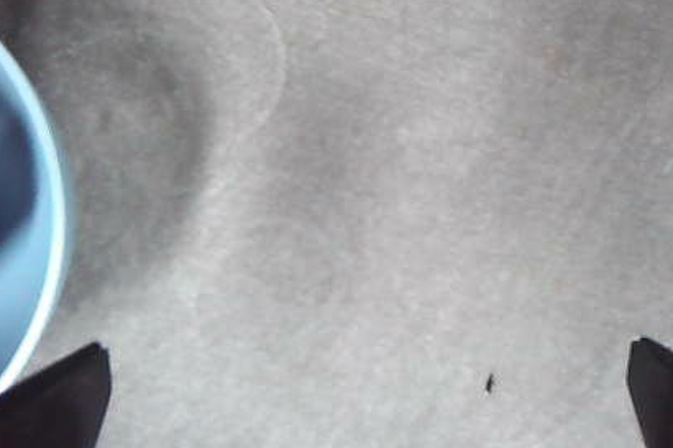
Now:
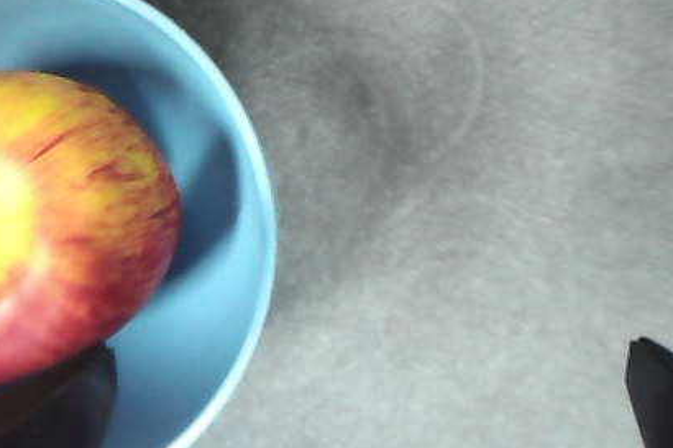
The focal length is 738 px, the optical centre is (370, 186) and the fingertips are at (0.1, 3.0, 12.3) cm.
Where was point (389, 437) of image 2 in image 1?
[204, 413]
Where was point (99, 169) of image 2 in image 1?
out of view
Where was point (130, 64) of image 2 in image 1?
out of view
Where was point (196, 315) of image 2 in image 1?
out of view
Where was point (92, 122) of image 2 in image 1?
out of view
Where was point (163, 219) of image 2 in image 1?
out of view
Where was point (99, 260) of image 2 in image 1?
out of view
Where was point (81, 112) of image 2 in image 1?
out of view
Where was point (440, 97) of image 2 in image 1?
[244, 80]
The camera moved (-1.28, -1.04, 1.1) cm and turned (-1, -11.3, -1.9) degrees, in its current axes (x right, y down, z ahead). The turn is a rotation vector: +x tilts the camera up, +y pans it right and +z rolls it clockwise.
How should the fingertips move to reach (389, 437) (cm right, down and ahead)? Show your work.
Match in image 1: (204, 413)
Lens distortion: small
Corrected for the turn = (204, 413) rotated by (1, 11.3, 1.9) degrees = (346, 390)
Shift in y = 390 - 437 = -47 px
Pixels from centre = 390 - 186 = 204 px
Depth = (focal length × move down - pixels from centre × move ahead) / shift = (738 × (-1.04) - 204 × 1.1) / (-47) = (-767.52 - 224.4) / (-47) = -991.92 / (-47) = 21.1 cm
Right of the camera = (x - centre x) × depth / focal length = (389 - 370) × 21.1 / 738 = 0.5 cm
Down from the camera = (y - centre y) × depth / focal length = (437 - 186) × 21.1 / 738 = 7.2 cm
Offset = (right, down, depth) - fingertips = (0.5, 7.2, 21.1) - (0.1, 3.0, 12.3) = (0.4, 4.2, 8.8) cm
Would closing now pinch that exact spot? no
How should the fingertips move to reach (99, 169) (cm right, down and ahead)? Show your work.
Match in image 1: out of view, so can't triangulate
Estimated depth ≈ 16.0 cm
Right of the camera = (x - centre x) × depth / focal length = (99 - 370) × 16.0 / 738 = -5.9 cm
Down from the camera = (y - centre y) × depth / focal length = (169 - 186) × 16.0 / 738 = -0.4 cm
Offset = (right, down, depth) - fingertips = (-5.9, -0.4, 16.0) - (0.1, 3.0, 12.3) = (-6.0, -3.4, 3.7) cm
Would closing now pinch that exact spot? no
